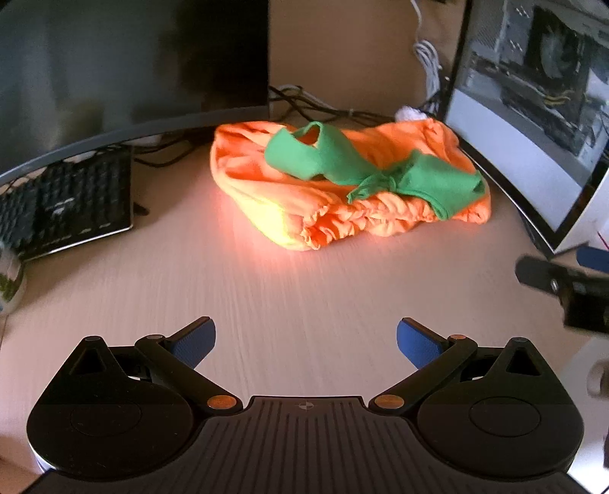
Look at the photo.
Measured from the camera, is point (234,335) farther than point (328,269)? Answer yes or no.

no

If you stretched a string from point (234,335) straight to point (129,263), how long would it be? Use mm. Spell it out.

one hundred forty-nine millimetres

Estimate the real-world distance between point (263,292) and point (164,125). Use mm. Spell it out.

two hundred twenty-two millimetres

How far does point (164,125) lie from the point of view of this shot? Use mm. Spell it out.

two hundred seventy-eight millimetres

